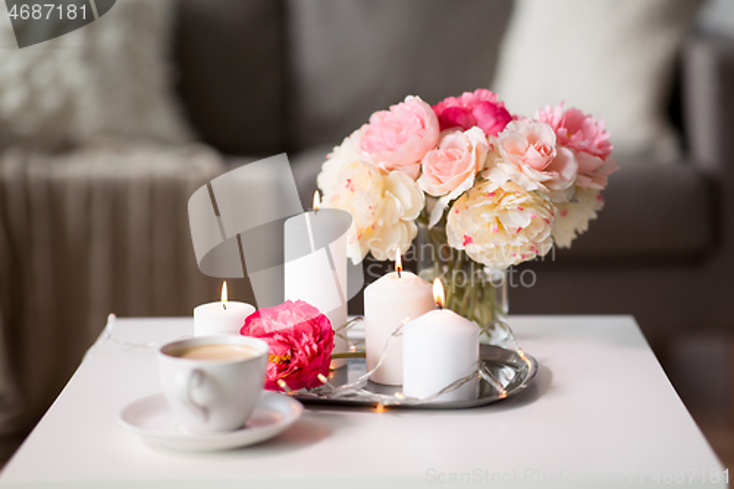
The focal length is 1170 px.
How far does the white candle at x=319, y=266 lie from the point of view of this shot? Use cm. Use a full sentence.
The range from the camera to the white candle at x=319, y=266 is 114.4 centimeters.
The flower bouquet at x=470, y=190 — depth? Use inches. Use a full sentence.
The flower bouquet at x=470, y=190 appears at a camera distance of 45.0 inches.
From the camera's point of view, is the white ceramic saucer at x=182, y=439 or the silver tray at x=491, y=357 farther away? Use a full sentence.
When the silver tray at x=491, y=357 and the white ceramic saucer at x=182, y=439 are compared by camera distance, the farther is the silver tray.
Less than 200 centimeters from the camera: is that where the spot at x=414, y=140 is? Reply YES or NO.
YES
